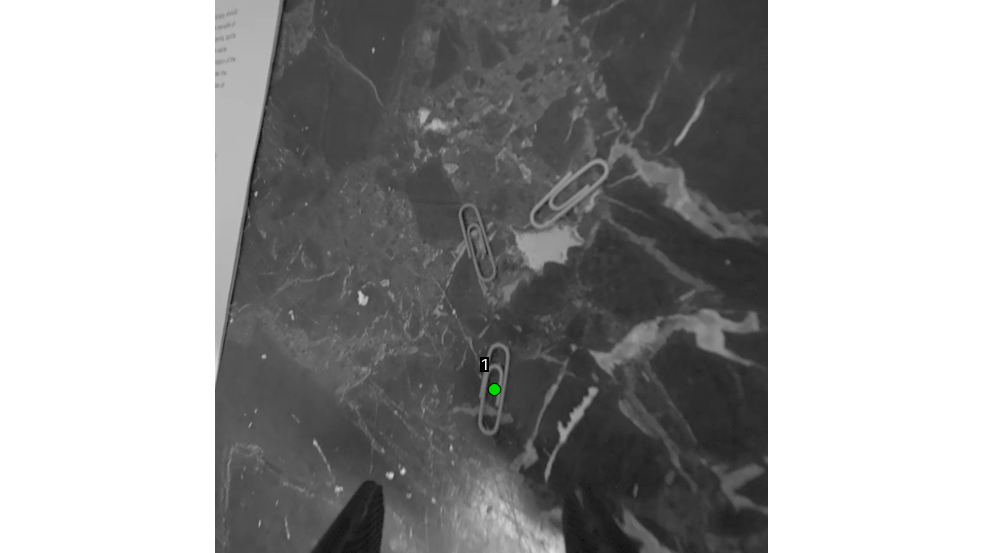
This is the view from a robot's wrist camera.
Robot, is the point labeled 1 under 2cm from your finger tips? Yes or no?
No
